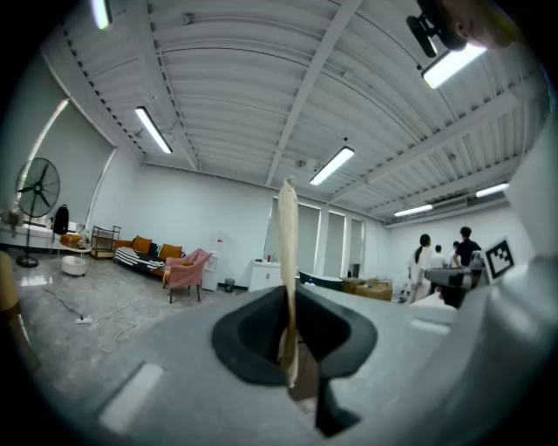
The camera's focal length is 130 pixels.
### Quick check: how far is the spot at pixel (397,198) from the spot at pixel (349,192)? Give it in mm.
About 1562mm apart.

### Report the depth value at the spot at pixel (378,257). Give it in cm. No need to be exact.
416cm.

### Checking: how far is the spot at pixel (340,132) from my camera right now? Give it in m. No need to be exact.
I'd estimate 1.60m.

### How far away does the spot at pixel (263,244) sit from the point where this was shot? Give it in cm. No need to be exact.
316cm or so.

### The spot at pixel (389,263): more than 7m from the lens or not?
no

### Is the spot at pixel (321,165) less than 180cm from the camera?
no

